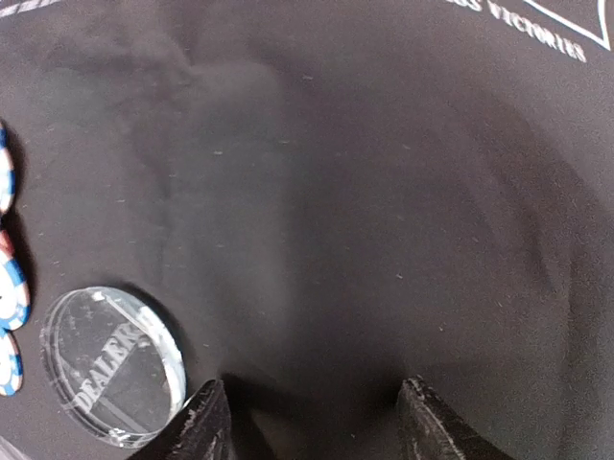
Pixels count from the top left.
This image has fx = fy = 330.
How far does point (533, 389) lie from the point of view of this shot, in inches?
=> About 3.6 inches.
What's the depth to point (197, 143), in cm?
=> That's 9.8 centimeters.
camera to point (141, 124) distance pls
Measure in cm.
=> 9.8 centimeters or so.
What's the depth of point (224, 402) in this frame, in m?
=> About 0.082 meters from the camera.
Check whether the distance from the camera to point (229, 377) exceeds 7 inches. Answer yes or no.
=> no
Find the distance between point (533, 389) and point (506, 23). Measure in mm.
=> That's roughly 142 millimeters.
